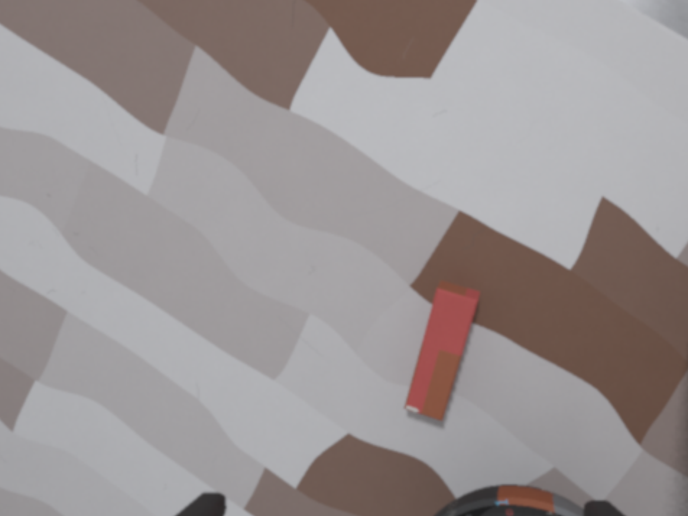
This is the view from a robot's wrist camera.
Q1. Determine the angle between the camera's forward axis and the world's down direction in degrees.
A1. Around 20 degrees.

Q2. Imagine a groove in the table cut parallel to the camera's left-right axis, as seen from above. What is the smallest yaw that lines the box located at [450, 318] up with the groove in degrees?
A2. Around 77 degrees.

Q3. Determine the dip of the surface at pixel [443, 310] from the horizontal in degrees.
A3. Around 0 degrees.

